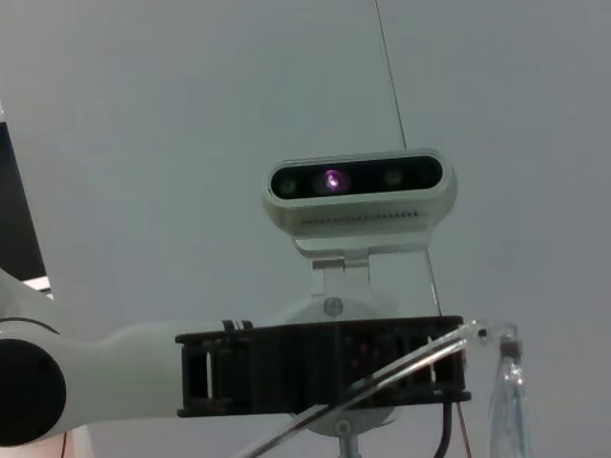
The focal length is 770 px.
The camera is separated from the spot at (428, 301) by 30.4 in.
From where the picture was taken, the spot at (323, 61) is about 29.6 in away.
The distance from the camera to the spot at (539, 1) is 28.8 in.
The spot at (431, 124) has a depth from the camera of 29.6 in.
